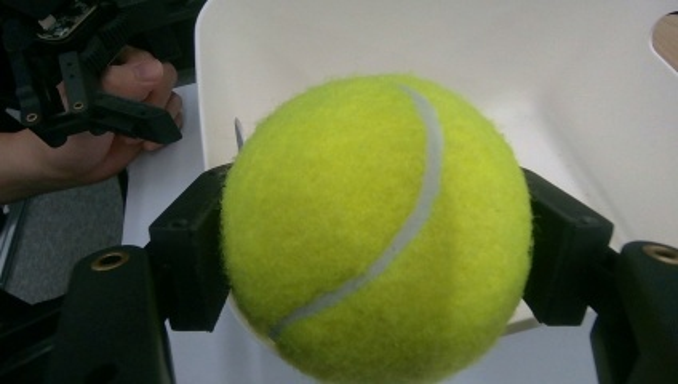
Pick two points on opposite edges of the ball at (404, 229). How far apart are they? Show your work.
Physical size ≈ 6.3 cm
Endpoints: (223, 229), (531, 229)
Apparent size = 531 - 223 = 308 px
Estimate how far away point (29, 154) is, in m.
0.255
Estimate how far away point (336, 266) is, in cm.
6.0
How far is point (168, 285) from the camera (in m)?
0.075
